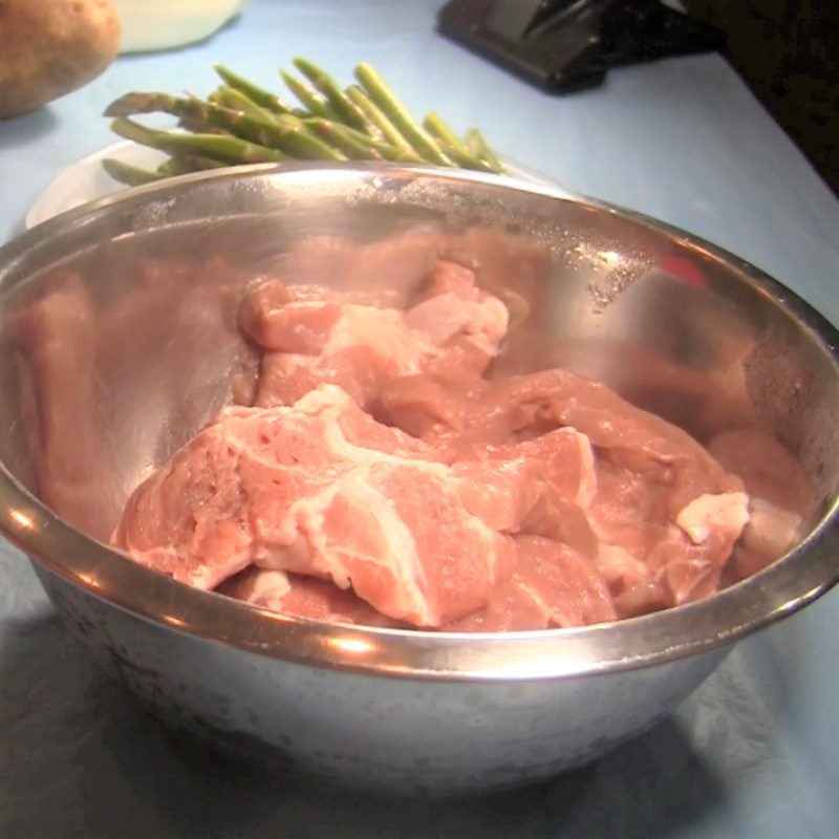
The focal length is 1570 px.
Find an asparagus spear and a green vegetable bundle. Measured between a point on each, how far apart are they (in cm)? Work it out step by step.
Asparagus spear: at (233, 123), depth ≈ 64.2 cm
Green vegetable bundle: at (292, 127), depth ≈ 62.4 cm
Difference across the image ≈ 2.6 cm
Depth difference = 64.2 - 62.4 = 1.8 cm
Straight-line distance = √(difference across the image² + depth difference²) = √(2.6² + 1.8²) = 3.2 cm
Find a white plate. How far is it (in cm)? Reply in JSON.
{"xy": [144, 156], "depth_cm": 68.3}
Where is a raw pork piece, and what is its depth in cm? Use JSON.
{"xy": [317, 511], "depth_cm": 47.0}
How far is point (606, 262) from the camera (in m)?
0.565
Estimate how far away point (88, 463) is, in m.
0.524
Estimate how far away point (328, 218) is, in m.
0.566
